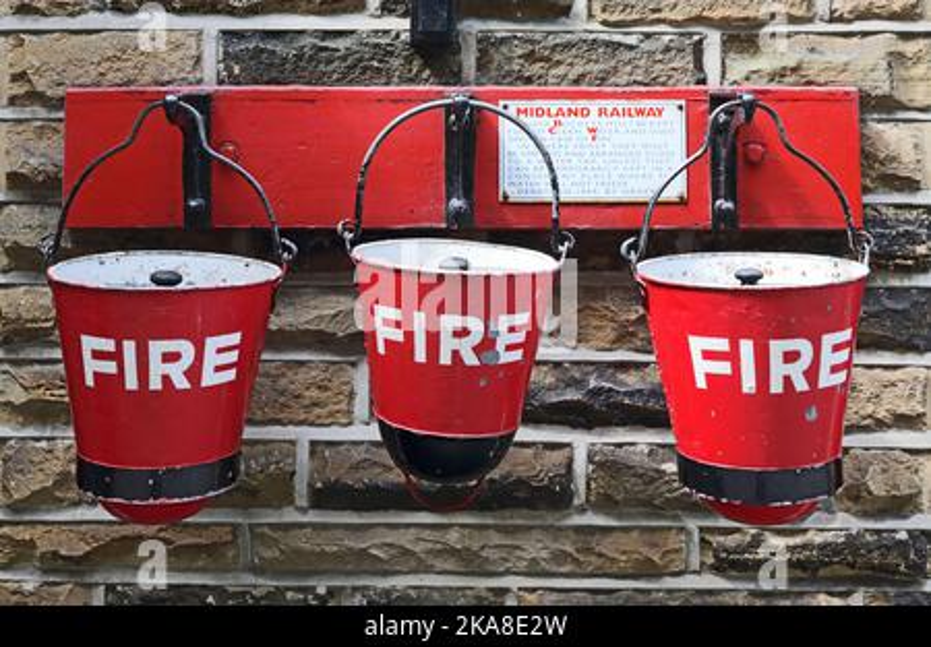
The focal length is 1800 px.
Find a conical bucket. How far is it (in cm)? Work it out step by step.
Location: (160, 362)
Endpoints: (147, 519), (181, 102)
Apparent size = √((181 - 147)² + (519 - 102)²) = 418 px
Actual size ≈ 51.1 cm
Distance = focal length × actual size / apparent size = 1800 × 51.1 / 418 = 220.0 cm
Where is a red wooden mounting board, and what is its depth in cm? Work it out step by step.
Location: (412, 156)
Endpoints: (65, 156), (859, 156)
Apparent size = 859 - 65 = 794 px
Actual size ≈ 106.5 cm
Distance = focal length × actual size / apparent size = 1800 × 106.5 / 794 = 241.4 cm
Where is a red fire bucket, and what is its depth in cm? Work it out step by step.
Location: (756, 366)
Endpoints: (735, 102), (768, 524)
Apparent size = √((768 - 735)² + (524 - 102)²) = 423 px
Actual size ≈ 51.1 cm
Distance = focal length × actual size / apparent size = 1800 × 51.1 / 423 = 217.4 cm
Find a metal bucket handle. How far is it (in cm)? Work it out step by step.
Location: (170, 108)
Endpoints: (81, 174), (263, 189)
Apparent size = √((263 - 81)² + (189 - 174)²) = 183 px
Actual size ≈ 24.2 cm
Distance = focal length × actual size / apparent size = 1800 × 24.2 / 183 = 238.0 cm
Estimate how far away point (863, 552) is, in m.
2.53
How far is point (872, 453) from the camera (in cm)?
250.6
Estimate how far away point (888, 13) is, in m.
2.45
